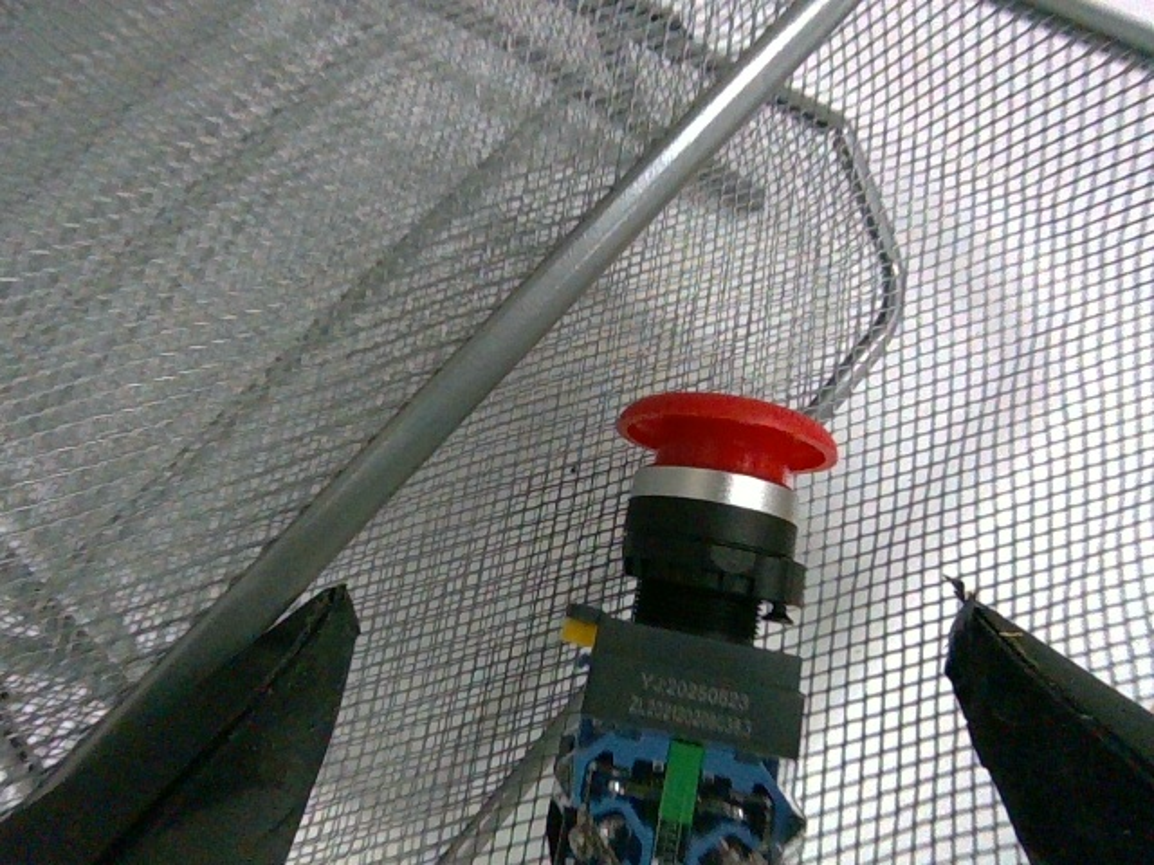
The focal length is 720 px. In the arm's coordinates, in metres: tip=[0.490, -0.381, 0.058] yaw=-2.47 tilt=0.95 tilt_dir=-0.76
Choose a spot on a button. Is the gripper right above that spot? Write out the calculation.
Button: at (727, 435)
Where the gripper would land: (642, 603)
Gap right in the image ≈ 0.014 m
Gap up in the image ≈ 0.024 m
Image right, in the arm's axes = (cos(yaw), sin(yaw)) = (cos(-2.47), sin(-2.47)) = (-0.783, -0.622)
Image up, in the arm's axes = (-sin(yaw), cos(yaw)) = (0.622, -0.783)
Move = gap right × image right + gap up × image up = 0.014 × (-0.783, -0.622) + 0.024 × (0.622, -0.783) = (0.004, -0.028) m
New position = tip + move = (0.490, -0.381) + (0.004, -0.028) = (0.494, -0.409) m
Distance to move = √(0.004² + (-0.028)²) = 0.028 m
Lined up (within 0.02 m)? 0.028 ≥ 0.02, so no
